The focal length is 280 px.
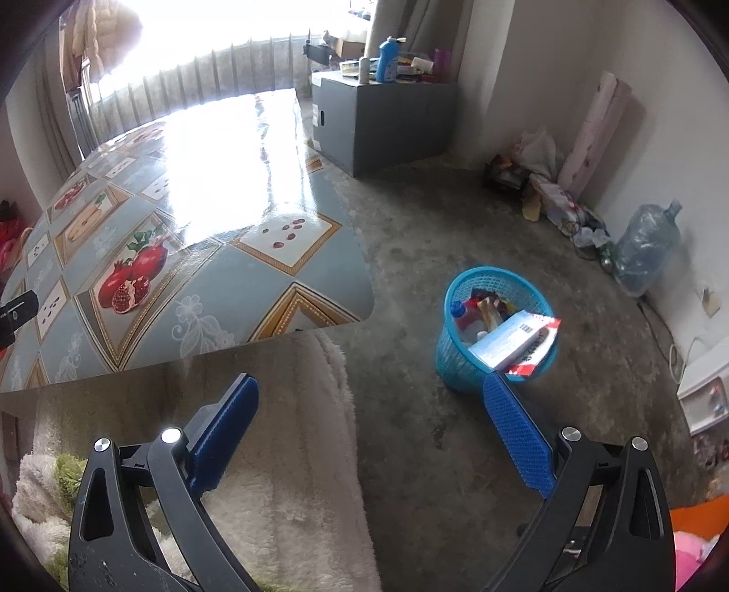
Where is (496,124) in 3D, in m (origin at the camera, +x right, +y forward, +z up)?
(0.562, 1.002, 0.796)

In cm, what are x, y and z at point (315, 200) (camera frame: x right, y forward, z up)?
(-5.1, 23.3, 8.7)

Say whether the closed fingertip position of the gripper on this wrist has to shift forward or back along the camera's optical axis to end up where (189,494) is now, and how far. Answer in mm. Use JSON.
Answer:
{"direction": "back", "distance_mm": 87}

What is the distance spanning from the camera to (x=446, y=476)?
48.6 centimetres

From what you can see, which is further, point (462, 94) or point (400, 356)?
point (462, 94)

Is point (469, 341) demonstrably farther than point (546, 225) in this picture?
No

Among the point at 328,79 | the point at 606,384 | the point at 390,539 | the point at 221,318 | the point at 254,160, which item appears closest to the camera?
the point at 221,318

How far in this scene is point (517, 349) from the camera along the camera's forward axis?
44.4 centimetres

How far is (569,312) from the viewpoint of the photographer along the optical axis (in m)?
0.75

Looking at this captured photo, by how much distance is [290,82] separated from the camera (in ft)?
5.37

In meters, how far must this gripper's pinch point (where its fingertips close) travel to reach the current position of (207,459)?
0.09

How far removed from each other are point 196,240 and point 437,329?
1.933ft

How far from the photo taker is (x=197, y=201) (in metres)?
0.23

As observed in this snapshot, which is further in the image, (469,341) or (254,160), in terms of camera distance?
(469,341)

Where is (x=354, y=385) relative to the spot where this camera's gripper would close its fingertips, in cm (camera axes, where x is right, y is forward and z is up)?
(-4.2, 46.0, -15.0)

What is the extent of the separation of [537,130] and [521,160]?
0.22 meters

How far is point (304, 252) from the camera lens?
19.5 cm

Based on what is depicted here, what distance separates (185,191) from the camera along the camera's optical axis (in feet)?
0.78

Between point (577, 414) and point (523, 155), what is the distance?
44.27 inches

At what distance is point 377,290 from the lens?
736 millimetres

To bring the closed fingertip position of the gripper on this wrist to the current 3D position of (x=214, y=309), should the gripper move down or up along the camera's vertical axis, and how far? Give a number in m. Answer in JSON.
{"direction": "up", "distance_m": 0.029}

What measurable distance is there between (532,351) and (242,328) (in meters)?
0.48

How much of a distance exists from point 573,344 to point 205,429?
0.91 metres

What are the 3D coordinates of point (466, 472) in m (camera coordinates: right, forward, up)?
(0.199, 0.490, -0.369)

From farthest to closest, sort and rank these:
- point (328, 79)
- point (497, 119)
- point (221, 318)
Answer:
point (497, 119), point (328, 79), point (221, 318)

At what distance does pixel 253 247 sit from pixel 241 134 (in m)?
0.25

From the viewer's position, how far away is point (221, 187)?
0.788 feet
